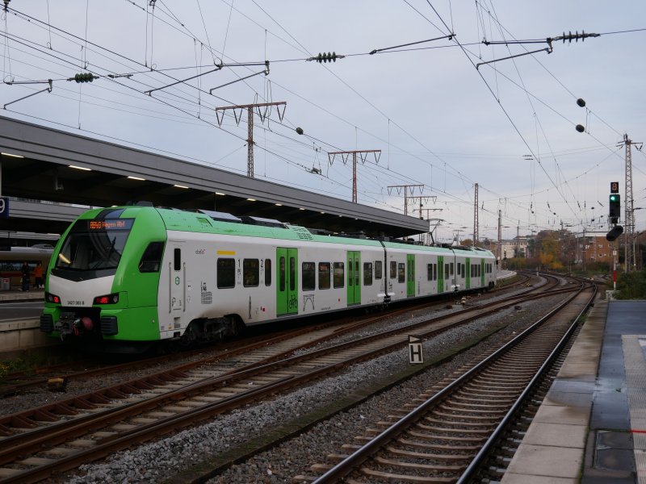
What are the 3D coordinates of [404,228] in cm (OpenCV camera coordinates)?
(502, -82, 3762)

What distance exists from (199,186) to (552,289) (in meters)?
33.8

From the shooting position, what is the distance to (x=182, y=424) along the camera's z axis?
25.5 feet

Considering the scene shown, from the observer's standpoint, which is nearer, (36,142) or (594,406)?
(594,406)

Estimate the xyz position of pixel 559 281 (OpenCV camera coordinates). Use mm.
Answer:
(22269, 3769, 57375)

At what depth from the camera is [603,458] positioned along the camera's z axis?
19.9 ft

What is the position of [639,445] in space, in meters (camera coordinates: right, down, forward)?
(3.33, 2.14, 6.39)

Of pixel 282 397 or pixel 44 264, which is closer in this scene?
pixel 282 397

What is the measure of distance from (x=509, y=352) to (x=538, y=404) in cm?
535

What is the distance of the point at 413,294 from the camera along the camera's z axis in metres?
26.9

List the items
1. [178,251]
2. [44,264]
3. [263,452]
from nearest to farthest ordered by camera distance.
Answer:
[263,452], [178,251], [44,264]

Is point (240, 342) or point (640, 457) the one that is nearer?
point (640, 457)

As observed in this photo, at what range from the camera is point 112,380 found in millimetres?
10688

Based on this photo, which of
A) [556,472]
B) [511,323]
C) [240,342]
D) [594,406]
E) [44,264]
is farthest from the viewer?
[44,264]

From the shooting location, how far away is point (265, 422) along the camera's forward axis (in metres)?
8.10

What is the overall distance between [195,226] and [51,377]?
4276 millimetres

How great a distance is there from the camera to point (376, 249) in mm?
23016

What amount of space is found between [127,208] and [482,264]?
31589 mm

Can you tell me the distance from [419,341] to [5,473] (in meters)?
7.90

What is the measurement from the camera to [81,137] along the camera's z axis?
14.8 m

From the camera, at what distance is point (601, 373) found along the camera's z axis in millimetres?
10727

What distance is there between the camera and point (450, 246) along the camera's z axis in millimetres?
33938

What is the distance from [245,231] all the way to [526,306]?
1802 centimetres
